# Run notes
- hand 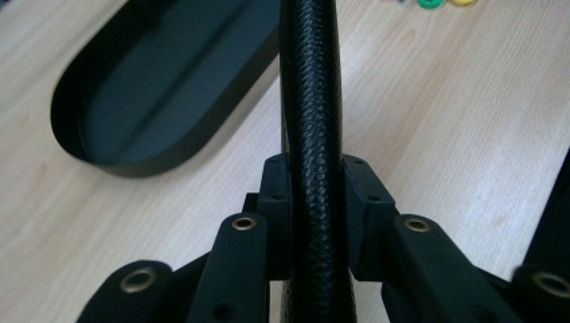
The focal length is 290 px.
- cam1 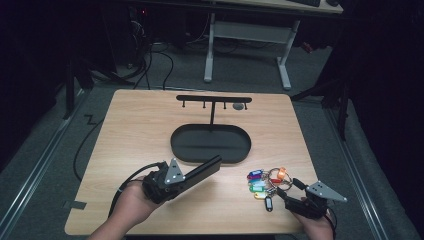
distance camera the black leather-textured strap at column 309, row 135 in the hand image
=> It's about 9.6 cm away.
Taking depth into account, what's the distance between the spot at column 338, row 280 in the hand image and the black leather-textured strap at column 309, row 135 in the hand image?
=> Roughly 4.5 cm.
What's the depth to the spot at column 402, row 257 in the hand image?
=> Estimated at 6.4 cm.
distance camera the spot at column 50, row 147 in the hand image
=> The camera is 27.3 cm from the spot at column 50, row 147 in the hand image.
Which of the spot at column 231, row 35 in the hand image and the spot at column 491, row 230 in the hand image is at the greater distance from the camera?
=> The spot at column 231, row 35 in the hand image is farther.
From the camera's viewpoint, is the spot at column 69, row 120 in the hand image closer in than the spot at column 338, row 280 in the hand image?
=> no
